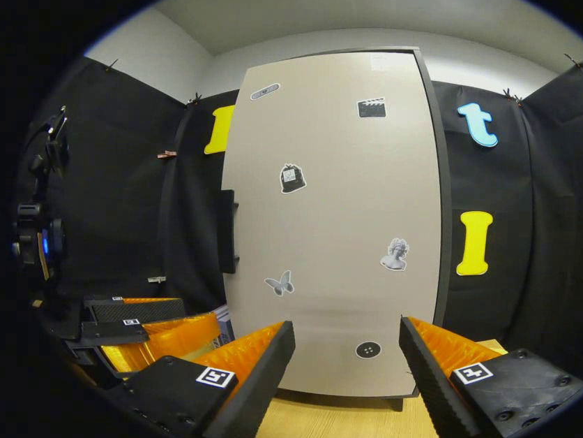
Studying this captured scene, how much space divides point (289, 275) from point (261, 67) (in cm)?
49.7

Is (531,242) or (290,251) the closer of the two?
(290,251)

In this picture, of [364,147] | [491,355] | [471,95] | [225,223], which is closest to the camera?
[491,355]

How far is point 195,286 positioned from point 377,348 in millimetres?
1000

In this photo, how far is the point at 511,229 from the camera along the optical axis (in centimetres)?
60.6

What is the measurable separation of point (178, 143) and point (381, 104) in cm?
121.0

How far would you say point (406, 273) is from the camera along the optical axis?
0.269 meters

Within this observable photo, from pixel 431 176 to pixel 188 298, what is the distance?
3.995 ft

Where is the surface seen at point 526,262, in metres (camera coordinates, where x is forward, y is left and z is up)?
(0.560, -1.015, -0.226)

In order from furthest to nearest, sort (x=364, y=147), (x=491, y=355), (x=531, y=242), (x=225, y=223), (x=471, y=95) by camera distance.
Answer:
(x=471, y=95) → (x=531, y=242) → (x=225, y=223) → (x=364, y=147) → (x=491, y=355)

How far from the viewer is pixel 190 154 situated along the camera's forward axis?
3.606ft

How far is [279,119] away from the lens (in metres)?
0.373

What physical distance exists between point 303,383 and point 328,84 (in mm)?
640

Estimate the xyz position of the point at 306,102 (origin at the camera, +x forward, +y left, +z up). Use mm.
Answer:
(352, -15, 235)

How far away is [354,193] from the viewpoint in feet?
1.003

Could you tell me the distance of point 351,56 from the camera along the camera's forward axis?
321mm

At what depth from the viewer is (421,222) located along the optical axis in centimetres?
26.3

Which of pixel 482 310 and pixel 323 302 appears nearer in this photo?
pixel 323 302

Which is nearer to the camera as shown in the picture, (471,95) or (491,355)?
(491,355)

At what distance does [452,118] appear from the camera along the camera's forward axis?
703 mm

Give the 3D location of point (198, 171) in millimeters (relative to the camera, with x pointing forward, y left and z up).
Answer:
(1067, 490, 269)

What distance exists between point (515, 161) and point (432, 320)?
0.964 metres

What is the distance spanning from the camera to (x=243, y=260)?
38.0 cm
